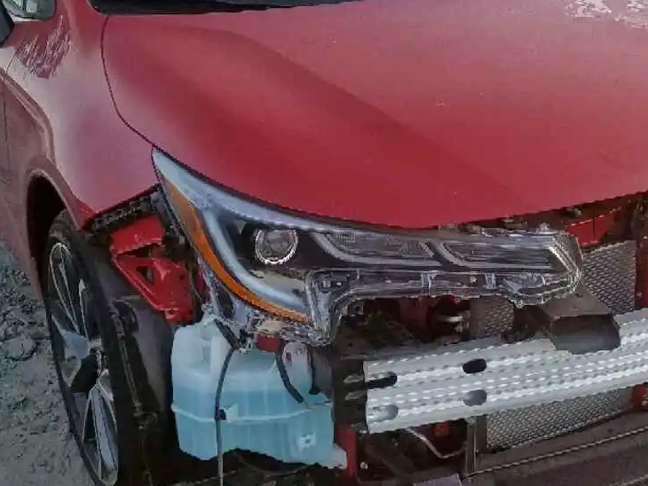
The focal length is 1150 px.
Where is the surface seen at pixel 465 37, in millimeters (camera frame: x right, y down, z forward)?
(326, -474, 2611)

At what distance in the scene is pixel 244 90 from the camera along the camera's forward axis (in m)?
2.36

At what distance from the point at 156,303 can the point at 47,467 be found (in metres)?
0.94

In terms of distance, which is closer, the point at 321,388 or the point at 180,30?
the point at 321,388

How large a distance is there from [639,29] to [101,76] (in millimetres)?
1263

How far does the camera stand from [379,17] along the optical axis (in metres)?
2.73

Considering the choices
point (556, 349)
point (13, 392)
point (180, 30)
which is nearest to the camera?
point (556, 349)

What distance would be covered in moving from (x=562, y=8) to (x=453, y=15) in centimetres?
31

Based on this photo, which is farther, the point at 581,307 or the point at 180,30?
the point at 180,30

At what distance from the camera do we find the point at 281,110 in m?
2.28

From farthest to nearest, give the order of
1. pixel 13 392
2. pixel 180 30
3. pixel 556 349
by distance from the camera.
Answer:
pixel 13 392 → pixel 180 30 → pixel 556 349

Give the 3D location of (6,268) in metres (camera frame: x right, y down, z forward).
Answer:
(-1.15, 0.09, 4.34)

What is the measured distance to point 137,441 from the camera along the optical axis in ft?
8.14

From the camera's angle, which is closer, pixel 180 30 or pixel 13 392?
pixel 180 30

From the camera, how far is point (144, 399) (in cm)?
239

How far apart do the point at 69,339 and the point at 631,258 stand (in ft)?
4.55

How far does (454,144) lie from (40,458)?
62.9 inches

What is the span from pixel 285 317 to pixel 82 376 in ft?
2.90

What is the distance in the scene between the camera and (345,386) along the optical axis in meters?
2.06

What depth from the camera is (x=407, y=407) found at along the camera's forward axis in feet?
6.82

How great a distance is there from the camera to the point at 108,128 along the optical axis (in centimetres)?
249

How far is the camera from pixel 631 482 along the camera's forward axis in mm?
2242

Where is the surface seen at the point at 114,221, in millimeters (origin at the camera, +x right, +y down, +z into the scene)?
(-437, -48, 2471)
